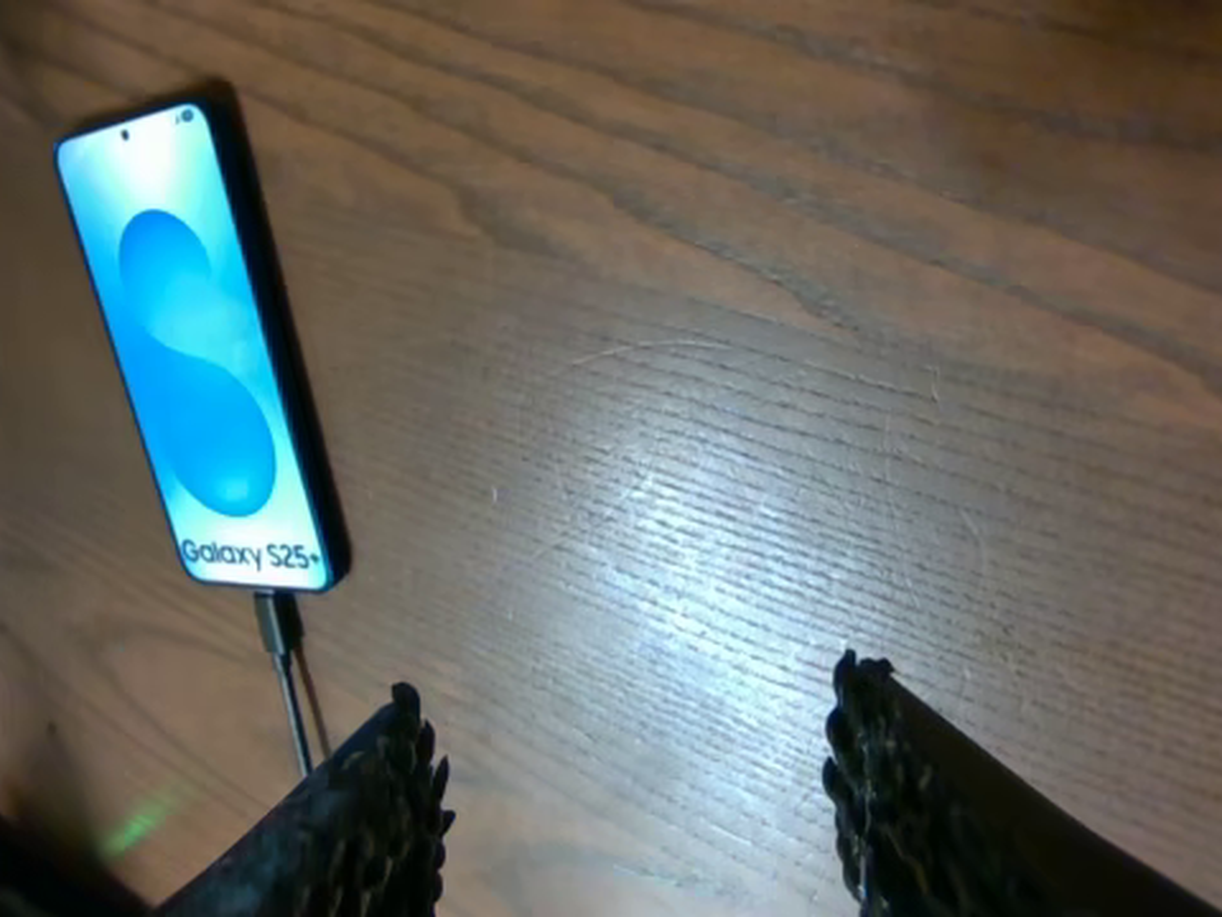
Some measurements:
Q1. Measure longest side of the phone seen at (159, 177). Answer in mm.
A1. I make the phone seen at (159, 177) about 156 millimetres.

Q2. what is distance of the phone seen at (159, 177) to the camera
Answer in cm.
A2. About 24.7 centimetres from the camera.

